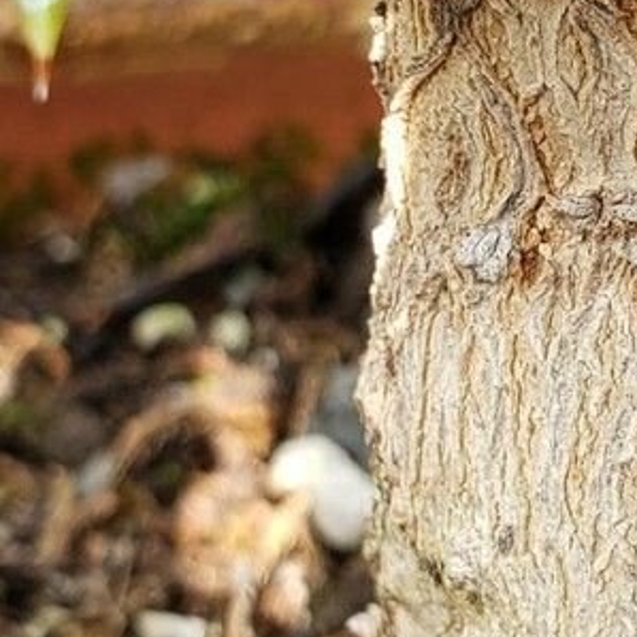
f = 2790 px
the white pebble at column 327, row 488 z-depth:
225 millimeters
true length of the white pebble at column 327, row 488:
10 millimeters
